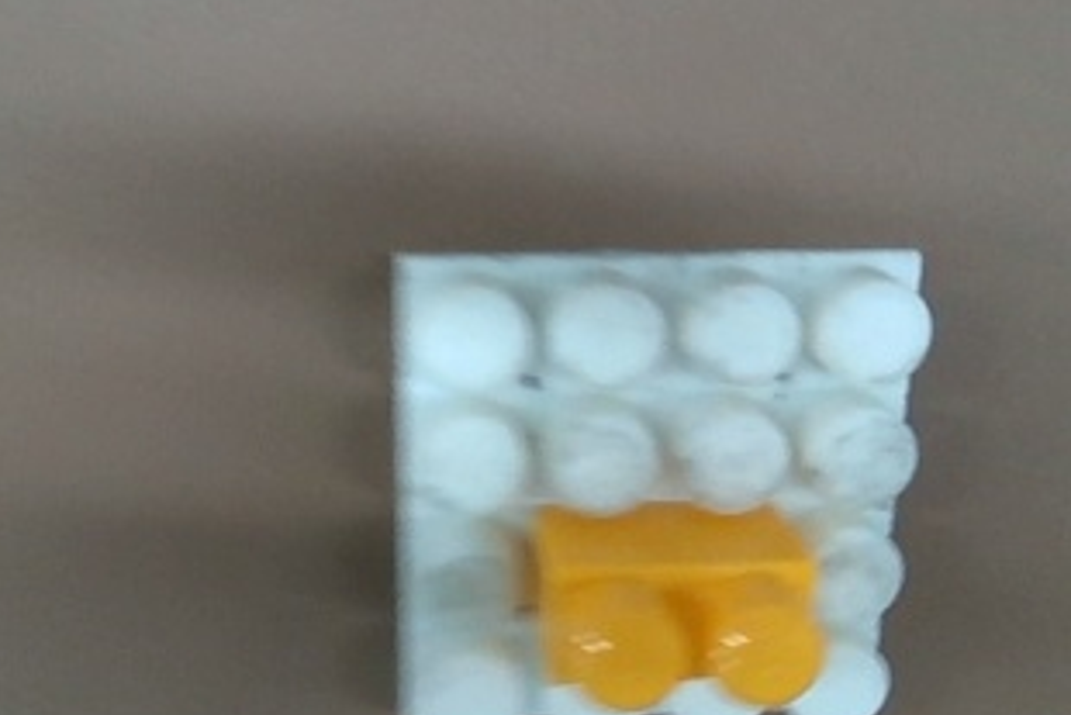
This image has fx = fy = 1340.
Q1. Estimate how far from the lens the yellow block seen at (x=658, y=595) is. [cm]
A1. 30.6

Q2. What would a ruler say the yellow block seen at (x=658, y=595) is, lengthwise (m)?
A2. 0.063

